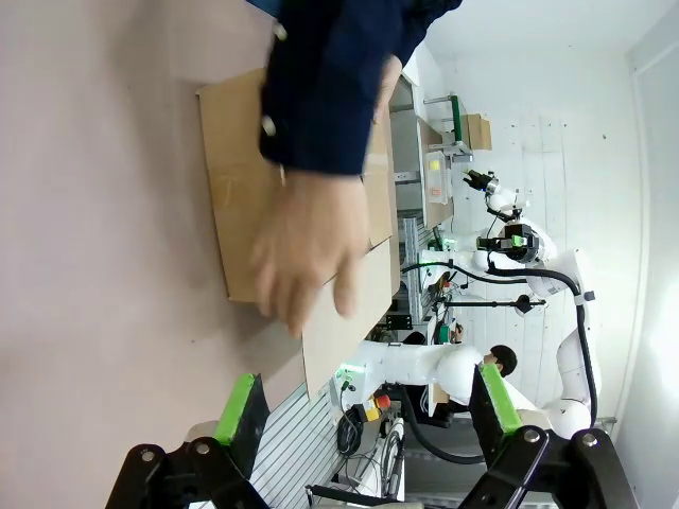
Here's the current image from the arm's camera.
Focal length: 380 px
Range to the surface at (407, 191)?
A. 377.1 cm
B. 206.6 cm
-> B
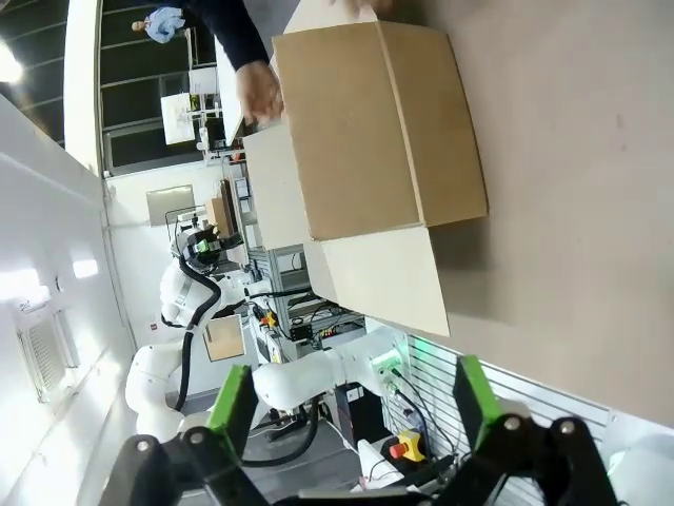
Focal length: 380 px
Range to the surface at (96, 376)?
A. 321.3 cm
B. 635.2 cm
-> A
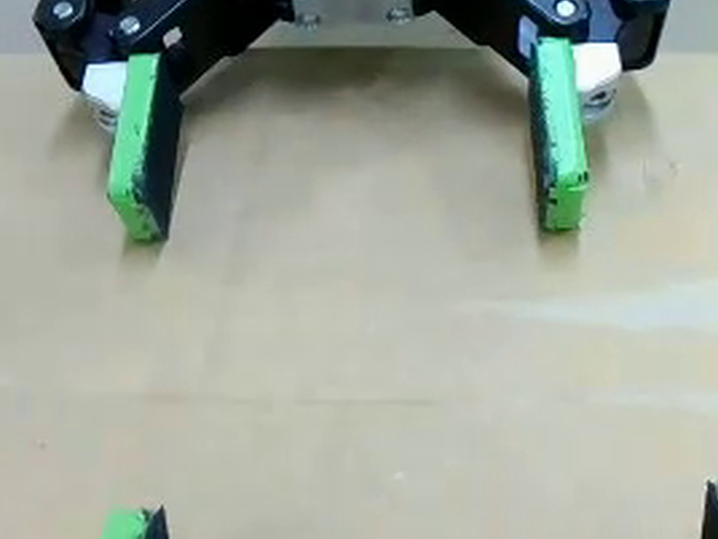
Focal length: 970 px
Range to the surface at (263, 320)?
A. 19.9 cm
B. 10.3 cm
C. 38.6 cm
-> A
